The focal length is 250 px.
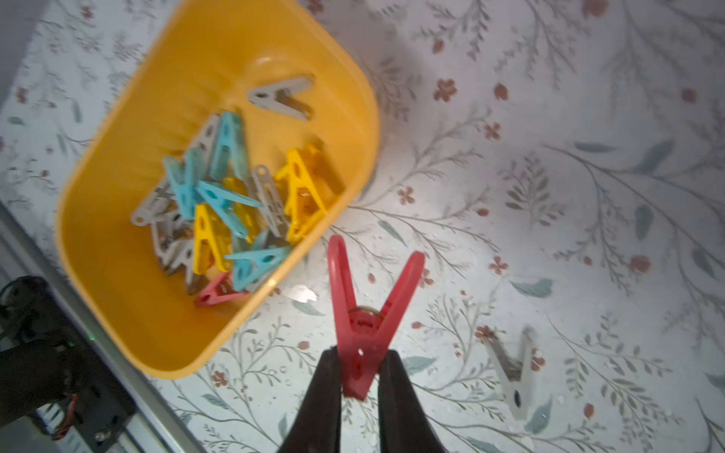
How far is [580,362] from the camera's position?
181 millimetres

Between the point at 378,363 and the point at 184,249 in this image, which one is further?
the point at 184,249

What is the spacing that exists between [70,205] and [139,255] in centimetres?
5.7

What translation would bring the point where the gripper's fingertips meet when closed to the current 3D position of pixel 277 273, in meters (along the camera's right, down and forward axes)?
(-0.051, -0.021, 0.063)

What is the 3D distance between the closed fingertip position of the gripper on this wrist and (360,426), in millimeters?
166

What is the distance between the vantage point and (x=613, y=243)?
174 millimetres

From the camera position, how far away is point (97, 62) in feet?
0.87

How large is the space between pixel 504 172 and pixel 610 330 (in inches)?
4.93

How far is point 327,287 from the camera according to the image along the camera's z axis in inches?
8.66

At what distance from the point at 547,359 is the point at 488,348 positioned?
1.63 inches

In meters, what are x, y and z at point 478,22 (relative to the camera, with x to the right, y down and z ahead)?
(0.088, -0.138, 0.187)

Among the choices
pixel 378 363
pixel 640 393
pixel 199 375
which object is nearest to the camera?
pixel 378 363

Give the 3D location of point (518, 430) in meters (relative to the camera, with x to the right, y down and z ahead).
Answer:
(0.120, 0.146, 0.191)

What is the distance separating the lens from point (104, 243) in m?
0.21

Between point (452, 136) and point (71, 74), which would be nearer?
point (452, 136)

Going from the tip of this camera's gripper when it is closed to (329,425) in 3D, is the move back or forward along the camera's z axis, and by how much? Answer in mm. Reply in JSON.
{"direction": "back", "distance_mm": 32}

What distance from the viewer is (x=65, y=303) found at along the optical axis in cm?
27.8

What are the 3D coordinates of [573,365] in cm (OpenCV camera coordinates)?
(15.4, 9.6, 18.2)

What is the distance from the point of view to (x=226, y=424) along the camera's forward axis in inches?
9.74

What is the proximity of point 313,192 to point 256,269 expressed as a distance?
8.0 centimetres

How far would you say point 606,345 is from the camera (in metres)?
0.18

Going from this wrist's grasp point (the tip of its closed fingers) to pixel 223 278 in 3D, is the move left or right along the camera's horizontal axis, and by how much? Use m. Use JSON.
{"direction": "left", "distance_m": 0.122}

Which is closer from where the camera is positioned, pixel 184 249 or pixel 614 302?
pixel 614 302

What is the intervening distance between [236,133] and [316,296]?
5.89 inches

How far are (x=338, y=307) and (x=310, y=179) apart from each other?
4.80 inches

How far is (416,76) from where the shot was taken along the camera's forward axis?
0.20 meters

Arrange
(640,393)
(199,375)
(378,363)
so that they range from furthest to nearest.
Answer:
(199,375), (640,393), (378,363)
